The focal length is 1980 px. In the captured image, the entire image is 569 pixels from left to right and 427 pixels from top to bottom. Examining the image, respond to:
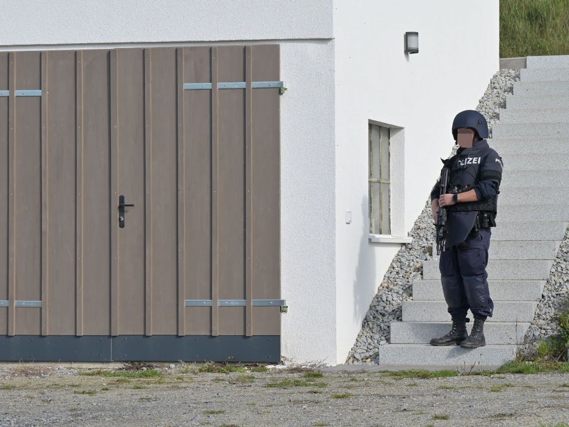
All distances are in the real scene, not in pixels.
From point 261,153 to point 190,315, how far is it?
4.92 ft

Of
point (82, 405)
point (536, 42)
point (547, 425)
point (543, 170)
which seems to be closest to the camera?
point (547, 425)

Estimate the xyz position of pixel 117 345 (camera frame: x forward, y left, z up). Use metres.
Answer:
(16.92, 1.43, -1.13)

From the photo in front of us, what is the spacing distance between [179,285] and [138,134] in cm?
137

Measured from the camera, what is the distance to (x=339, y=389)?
534 inches

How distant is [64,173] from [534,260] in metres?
4.30

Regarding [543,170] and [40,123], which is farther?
[543,170]

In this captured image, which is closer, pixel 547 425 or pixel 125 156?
pixel 547 425

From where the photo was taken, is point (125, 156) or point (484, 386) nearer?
point (484, 386)

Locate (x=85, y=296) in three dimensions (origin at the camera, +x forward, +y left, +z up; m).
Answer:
(17.04, 1.71, -0.72)

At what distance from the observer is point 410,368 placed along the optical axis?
51.5ft

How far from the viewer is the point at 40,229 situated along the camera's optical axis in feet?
56.5

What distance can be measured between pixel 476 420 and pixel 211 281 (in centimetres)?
631

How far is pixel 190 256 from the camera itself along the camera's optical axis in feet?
55.1

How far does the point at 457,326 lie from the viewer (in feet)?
52.9

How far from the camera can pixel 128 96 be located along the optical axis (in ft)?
56.1

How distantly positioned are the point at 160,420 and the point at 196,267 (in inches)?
224

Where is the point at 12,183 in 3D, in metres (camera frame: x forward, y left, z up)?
(17.31, 2.38, 0.26)

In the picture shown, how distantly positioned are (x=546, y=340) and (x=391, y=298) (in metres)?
2.14

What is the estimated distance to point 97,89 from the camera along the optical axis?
17.2 metres

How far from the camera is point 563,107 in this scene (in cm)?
2334

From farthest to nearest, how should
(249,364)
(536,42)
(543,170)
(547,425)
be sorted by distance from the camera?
(536,42), (543,170), (249,364), (547,425)

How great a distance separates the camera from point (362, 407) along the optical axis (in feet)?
38.6
